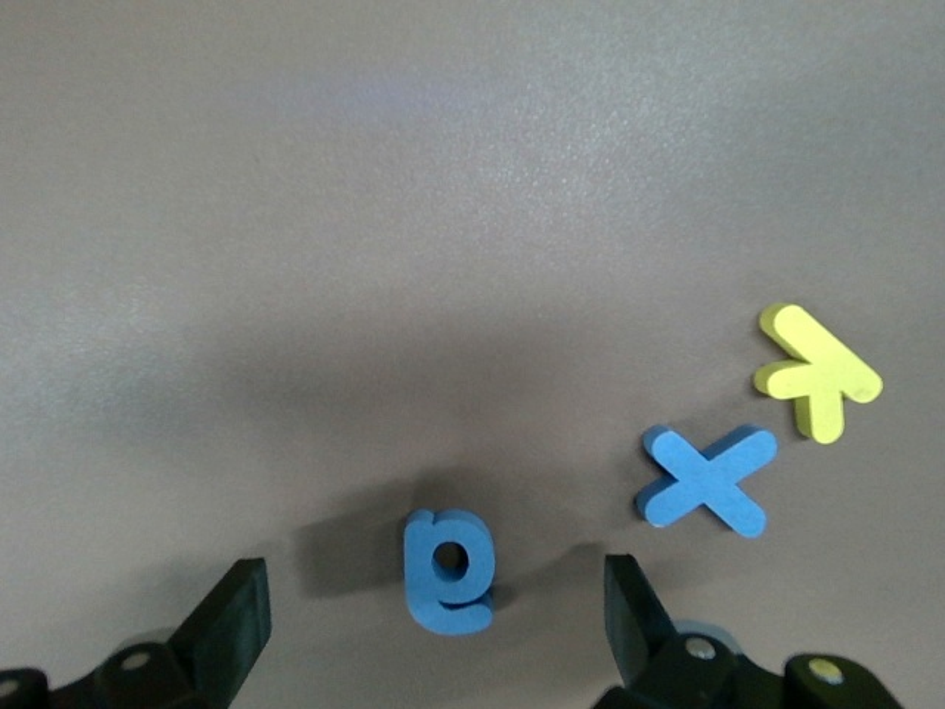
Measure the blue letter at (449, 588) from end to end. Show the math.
Actual size ~ 3.4 cm
Endpoints: (449, 510), (449, 634)
Size in pixels = 634 - 510 = 124 px
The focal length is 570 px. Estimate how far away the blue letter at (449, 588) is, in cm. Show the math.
Depth = focal length * actual size / size in pixels = 570 * 3.4 / 124 = 15.6 cm
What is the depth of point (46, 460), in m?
0.150
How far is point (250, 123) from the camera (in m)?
0.136
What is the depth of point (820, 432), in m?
0.140
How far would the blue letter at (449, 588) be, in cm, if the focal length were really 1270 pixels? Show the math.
Depth = focal length * actual size / size in pixels = 1270 * 3.4 / 124 = 34.8 cm
